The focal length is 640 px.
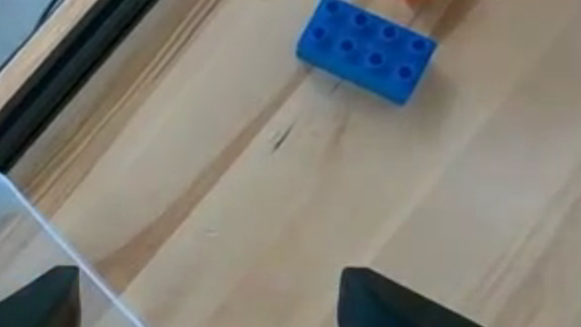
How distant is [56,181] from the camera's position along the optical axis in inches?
13.49

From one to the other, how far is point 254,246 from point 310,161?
0.055 meters

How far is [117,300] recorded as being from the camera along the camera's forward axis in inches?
12.99

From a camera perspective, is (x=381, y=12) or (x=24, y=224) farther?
(x=381, y=12)

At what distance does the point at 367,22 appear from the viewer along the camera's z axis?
0.350m

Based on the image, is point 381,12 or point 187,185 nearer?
point 187,185

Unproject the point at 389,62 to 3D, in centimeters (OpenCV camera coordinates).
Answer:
(4.9, -5.2, 35.0)

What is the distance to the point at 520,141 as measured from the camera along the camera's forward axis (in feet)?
1.183

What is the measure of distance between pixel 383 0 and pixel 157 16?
0.127 m

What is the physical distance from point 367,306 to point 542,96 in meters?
0.300

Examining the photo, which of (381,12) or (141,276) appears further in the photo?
(381,12)

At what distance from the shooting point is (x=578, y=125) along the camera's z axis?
1.195 ft

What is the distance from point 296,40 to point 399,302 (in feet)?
0.942

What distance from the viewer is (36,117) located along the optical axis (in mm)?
342

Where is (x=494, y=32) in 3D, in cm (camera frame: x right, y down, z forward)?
(10.6, -7.0, 37.4)

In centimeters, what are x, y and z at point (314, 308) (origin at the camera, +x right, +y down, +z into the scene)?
(1.1, 7.4, 33.5)

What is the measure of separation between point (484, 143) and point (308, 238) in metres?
0.104

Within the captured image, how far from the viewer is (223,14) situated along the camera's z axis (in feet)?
1.212

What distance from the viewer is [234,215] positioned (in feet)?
1.128

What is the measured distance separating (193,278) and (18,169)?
117 mm

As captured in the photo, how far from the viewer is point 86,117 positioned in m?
0.352
